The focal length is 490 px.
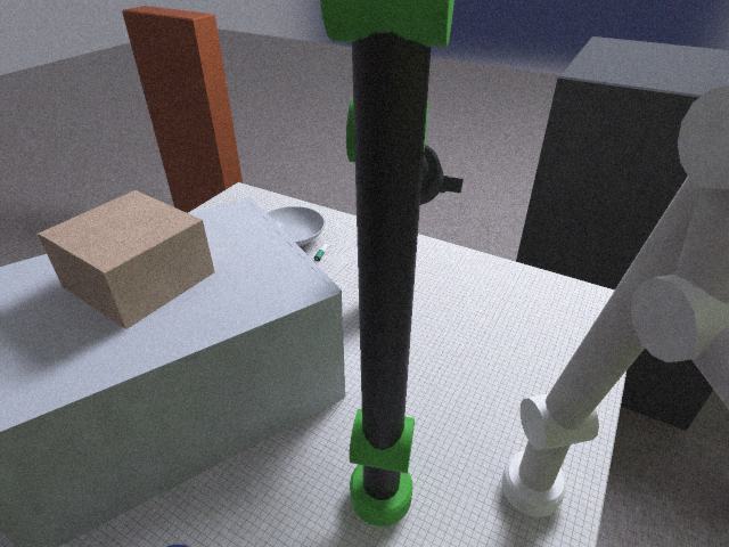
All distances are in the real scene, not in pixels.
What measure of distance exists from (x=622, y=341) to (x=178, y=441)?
51.5 cm

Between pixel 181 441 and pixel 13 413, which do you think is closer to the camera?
pixel 13 413

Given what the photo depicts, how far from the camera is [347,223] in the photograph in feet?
3.878

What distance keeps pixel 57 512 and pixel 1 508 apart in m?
0.060

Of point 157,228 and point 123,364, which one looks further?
point 157,228

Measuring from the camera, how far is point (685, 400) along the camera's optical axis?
55.35 inches

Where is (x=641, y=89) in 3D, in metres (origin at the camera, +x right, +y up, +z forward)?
(0.592, 0.393, 1.054)

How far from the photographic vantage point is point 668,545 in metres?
1.206

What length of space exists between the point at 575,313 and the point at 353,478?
54.0 cm

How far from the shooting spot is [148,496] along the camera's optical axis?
63.7cm

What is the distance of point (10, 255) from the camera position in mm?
2182

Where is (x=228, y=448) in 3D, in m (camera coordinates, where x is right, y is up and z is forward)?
(-0.187, -0.240, 0.677)

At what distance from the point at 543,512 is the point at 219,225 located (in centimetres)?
60.6

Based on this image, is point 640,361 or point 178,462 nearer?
point 178,462

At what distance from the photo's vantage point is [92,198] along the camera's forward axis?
2.593 m

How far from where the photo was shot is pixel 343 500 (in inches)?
25.21

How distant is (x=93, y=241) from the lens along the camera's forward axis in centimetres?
58.5

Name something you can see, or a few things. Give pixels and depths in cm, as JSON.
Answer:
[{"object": "bowl", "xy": [299, 222], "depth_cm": 116.9}, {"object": "box", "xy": [129, 255], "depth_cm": 56.1}]
